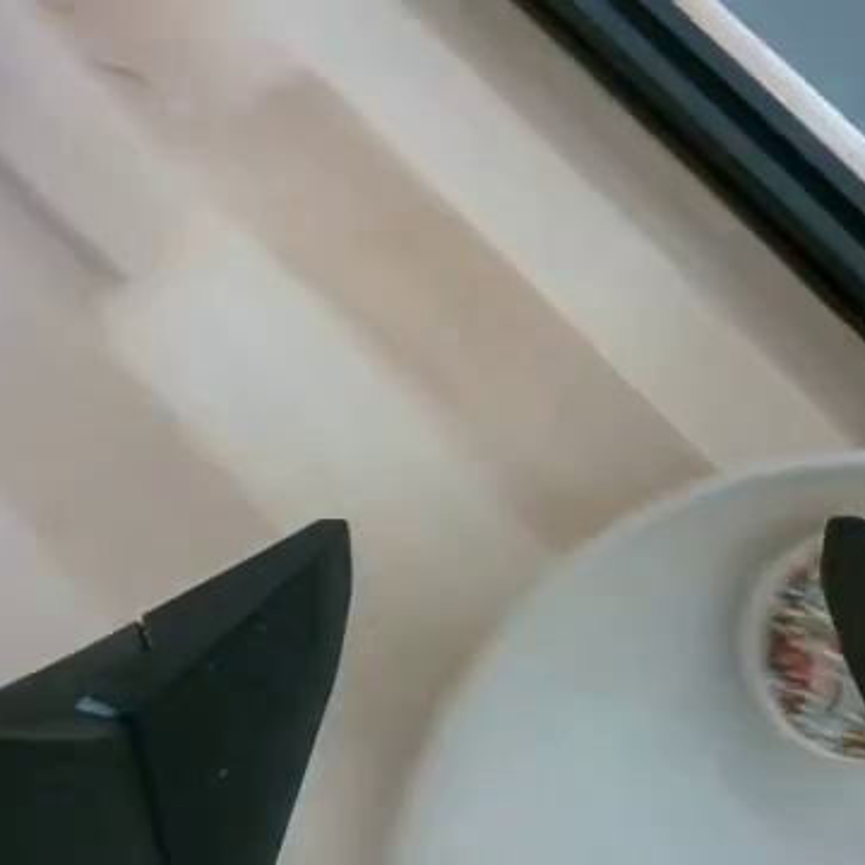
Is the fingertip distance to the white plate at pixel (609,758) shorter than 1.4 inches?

no

